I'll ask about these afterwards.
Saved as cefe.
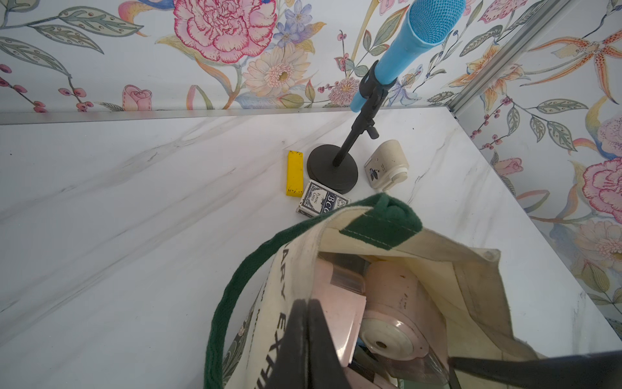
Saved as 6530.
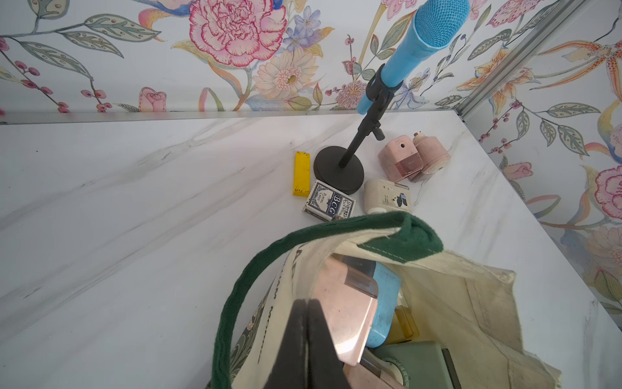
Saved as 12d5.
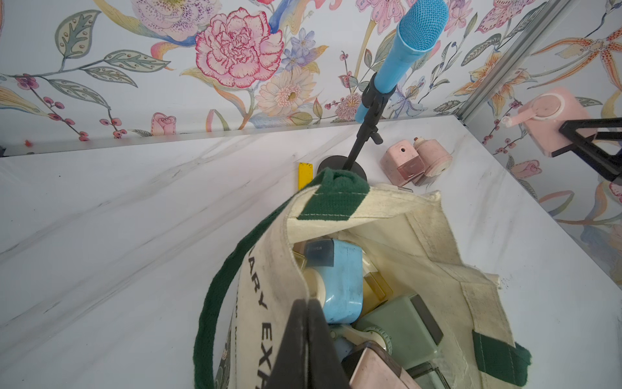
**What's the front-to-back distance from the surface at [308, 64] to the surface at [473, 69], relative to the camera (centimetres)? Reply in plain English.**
That's about 17.7 cm.

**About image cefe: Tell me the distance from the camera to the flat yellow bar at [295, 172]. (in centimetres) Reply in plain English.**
The flat yellow bar at [295, 172] sits about 41.6 cm away.

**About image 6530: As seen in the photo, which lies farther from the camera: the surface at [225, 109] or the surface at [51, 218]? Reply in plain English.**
The surface at [225, 109] is deeper.

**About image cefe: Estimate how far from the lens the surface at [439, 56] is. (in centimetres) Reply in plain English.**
It's about 56.2 cm away.

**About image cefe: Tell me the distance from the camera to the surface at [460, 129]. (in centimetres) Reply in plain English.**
Looks like 68.2 cm.

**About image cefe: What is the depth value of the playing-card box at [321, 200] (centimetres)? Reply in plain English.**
That's 39.6 cm.

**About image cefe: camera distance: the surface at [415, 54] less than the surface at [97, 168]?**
Yes.

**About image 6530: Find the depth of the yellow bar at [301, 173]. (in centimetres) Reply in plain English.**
Estimated at 42.3 cm.

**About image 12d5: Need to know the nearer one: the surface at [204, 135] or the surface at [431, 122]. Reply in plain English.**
Going with the surface at [204, 135].

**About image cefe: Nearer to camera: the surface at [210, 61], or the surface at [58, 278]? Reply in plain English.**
Looks like the surface at [58, 278].

